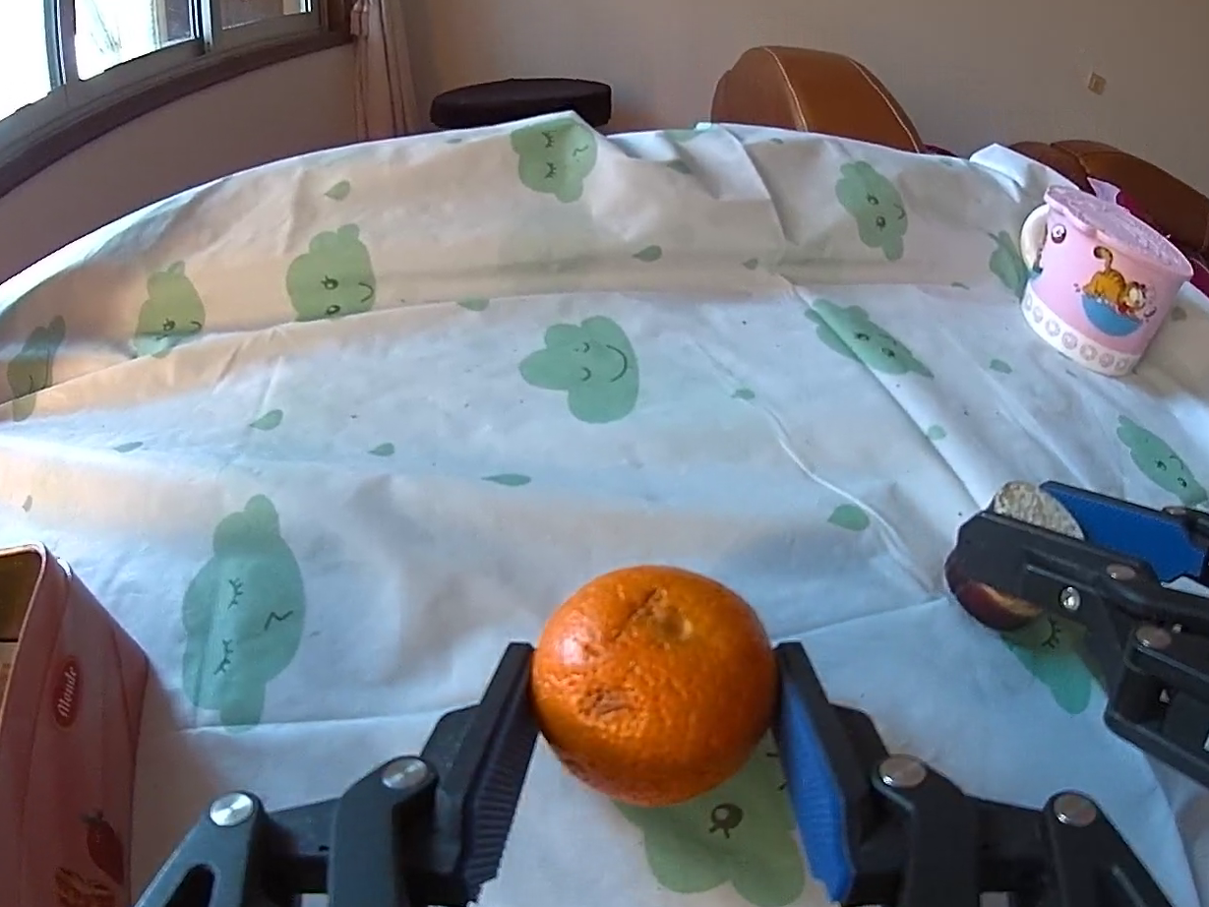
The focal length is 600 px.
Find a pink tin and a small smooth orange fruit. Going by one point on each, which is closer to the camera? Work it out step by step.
Pink tin: pixel (1105, 283), depth ≈ 23.7 cm
Small smooth orange fruit: pixel (651, 678), depth ≈ 9.4 cm
Compare the depths: 9.4 < 23.7
Closer: small smooth orange fruit
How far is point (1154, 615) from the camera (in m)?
0.081
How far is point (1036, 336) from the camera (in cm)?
28.6
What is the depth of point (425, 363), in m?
0.216
